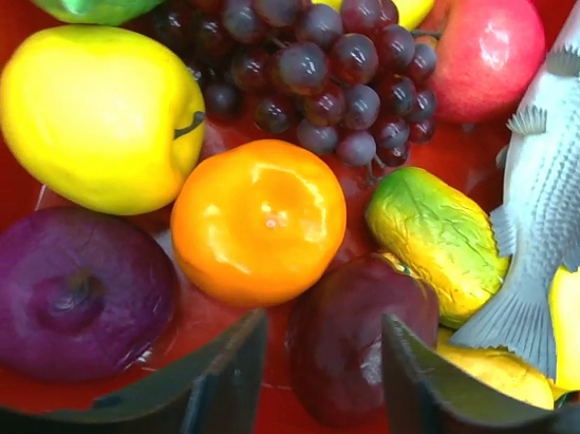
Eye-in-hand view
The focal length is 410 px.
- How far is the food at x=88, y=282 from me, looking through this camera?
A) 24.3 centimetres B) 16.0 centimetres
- B) 16.0 centimetres
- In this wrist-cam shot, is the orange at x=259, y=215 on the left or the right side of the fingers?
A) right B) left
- B) left
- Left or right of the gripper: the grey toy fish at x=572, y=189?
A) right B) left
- A) right
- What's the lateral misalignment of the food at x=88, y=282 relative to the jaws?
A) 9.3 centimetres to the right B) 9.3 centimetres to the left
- B) 9.3 centimetres to the left
